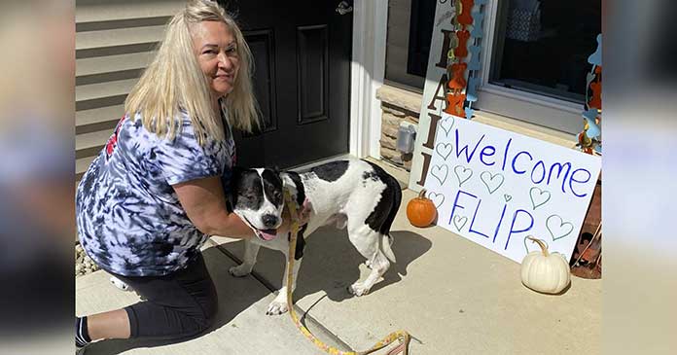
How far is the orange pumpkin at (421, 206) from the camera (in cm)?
377.9
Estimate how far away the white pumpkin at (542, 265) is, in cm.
309.0
